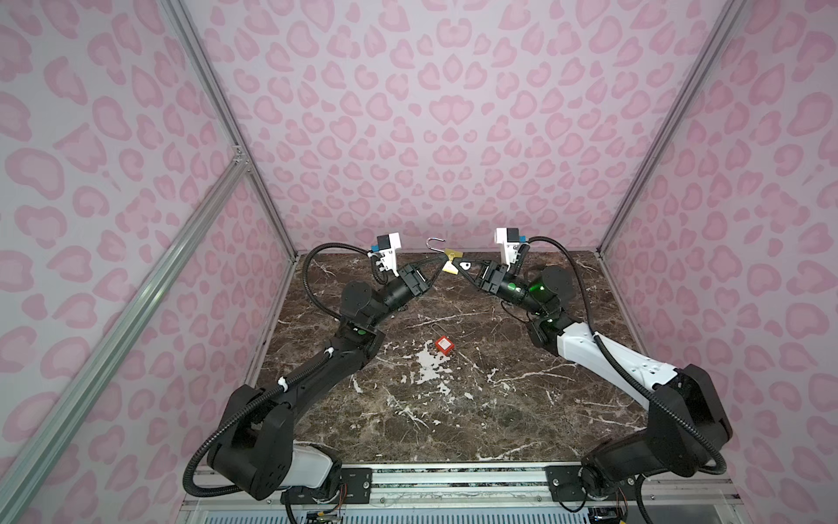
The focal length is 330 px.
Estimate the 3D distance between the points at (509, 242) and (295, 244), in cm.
89.9
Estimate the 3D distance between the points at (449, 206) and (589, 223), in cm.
51.5
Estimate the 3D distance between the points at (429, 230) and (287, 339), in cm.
59.7
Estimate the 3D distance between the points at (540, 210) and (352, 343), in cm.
82.9
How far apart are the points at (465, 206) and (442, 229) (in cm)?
12.3
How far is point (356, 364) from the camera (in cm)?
59.1
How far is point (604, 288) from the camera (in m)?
1.118
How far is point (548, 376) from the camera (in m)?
0.916
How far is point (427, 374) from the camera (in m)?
0.926
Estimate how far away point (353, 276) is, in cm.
115.8
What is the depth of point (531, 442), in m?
0.811
